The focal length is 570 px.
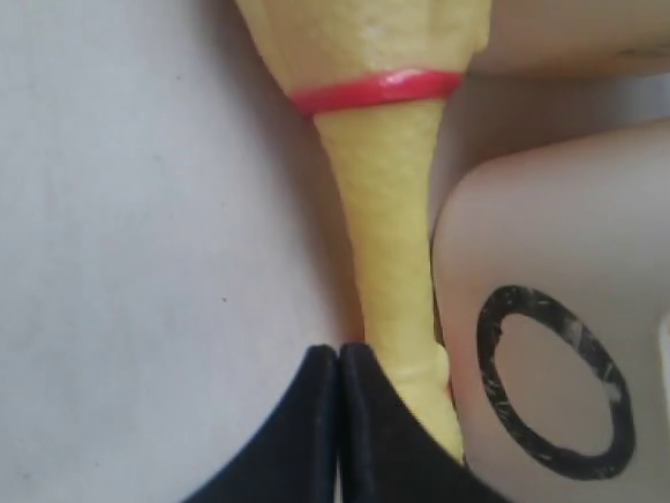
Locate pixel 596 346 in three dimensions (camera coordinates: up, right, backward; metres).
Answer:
(-0.029, 0.080, -0.175)

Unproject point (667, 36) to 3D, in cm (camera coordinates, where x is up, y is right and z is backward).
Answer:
(6.9, 10.7, -18.2)

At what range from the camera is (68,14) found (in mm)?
154

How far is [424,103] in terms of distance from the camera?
0.521 ft

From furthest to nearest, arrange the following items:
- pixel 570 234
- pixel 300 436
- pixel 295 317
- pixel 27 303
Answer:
pixel 295 317 > pixel 570 234 > pixel 27 303 > pixel 300 436

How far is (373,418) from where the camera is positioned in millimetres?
87

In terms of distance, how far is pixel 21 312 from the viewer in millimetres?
148

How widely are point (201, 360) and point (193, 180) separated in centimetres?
5.6

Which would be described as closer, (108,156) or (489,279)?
(108,156)

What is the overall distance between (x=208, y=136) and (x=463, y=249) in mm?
102

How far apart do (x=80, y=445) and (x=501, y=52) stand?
0.193 metres

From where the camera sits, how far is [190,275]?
0.176 m

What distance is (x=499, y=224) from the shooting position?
0.662ft

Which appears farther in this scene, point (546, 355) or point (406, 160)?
point (546, 355)

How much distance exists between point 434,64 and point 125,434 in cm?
13.6

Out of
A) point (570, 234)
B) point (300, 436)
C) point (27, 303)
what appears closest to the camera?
point (300, 436)

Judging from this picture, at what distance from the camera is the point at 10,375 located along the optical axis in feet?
0.484

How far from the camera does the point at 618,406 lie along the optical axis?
6.84 inches

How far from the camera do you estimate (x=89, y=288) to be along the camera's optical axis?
15.8 centimetres

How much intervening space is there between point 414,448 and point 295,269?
0.124 m

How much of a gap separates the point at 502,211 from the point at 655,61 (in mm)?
96

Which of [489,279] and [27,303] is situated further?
[489,279]

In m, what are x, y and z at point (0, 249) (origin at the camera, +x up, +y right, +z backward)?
(0.001, -0.084, -0.145)
